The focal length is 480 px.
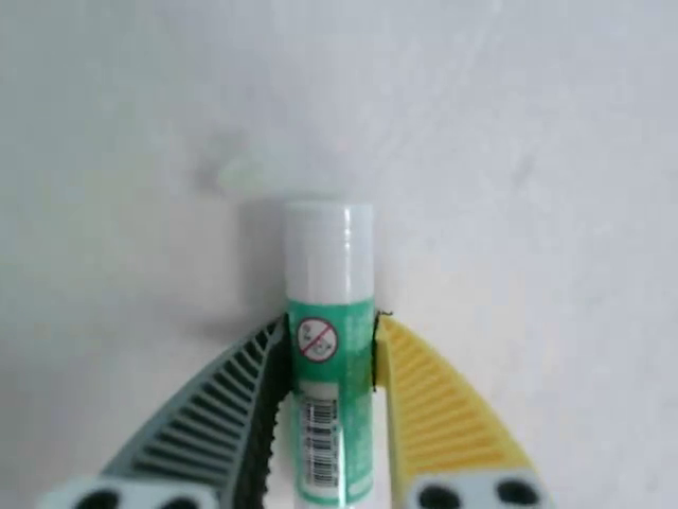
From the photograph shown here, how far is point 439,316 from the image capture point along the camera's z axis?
0.132 metres

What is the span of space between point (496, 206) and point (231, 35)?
0.262ft

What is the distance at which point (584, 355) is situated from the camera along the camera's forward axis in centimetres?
13.9

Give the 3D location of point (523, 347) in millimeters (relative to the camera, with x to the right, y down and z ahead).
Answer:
(53, 26, 136)

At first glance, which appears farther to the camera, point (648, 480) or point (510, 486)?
point (648, 480)

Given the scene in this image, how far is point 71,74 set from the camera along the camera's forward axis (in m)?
0.113

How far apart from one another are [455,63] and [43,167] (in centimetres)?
10.4

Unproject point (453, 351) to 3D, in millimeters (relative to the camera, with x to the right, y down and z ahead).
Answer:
(32, 27, 135)

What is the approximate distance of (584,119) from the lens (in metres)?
0.127

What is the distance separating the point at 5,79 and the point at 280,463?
0.121 metres

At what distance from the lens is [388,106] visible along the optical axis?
122 mm

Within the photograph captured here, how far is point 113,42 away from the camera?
112 mm

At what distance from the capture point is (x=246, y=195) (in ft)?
0.398

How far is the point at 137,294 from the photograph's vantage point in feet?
0.402

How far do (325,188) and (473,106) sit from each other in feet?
0.143

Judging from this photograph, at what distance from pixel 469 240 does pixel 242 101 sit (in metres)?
0.069

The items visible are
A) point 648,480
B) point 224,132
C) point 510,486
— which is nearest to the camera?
point 510,486

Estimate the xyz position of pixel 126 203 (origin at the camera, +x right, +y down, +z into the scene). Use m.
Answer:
(-0.052, -0.013, 0.119)

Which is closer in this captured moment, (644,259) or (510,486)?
(510,486)

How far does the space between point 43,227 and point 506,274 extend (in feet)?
0.394

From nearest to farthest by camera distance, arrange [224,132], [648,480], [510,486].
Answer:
1. [510,486]
2. [224,132]
3. [648,480]

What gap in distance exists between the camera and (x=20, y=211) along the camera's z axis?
11.6cm

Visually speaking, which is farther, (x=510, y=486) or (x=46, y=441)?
(x=46, y=441)
